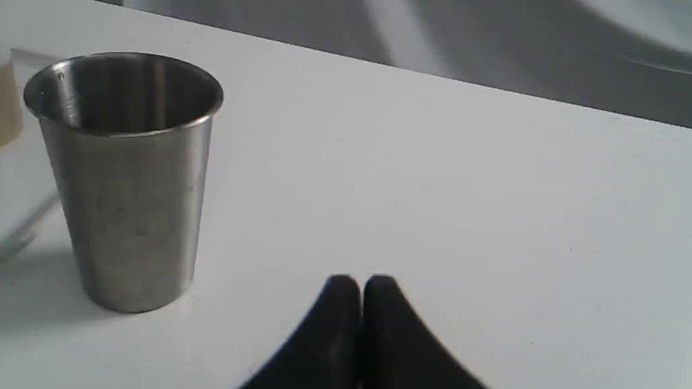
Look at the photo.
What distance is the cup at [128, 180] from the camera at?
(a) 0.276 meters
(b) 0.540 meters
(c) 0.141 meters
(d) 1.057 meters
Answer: (a) 0.276 meters
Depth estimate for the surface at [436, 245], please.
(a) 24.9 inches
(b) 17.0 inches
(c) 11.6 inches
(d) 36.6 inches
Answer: (b) 17.0 inches
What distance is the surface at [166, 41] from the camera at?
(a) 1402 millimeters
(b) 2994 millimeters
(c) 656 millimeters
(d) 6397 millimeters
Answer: (c) 656 millimeters
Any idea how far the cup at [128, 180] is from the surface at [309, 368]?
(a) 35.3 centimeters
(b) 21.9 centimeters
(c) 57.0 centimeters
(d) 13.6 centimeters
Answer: (b) 21.9 centimeters
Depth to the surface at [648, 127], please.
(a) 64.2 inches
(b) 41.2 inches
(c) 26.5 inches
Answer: (c) 26.5 inches
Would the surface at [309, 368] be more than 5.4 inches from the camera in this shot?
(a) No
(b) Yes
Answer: (a) No
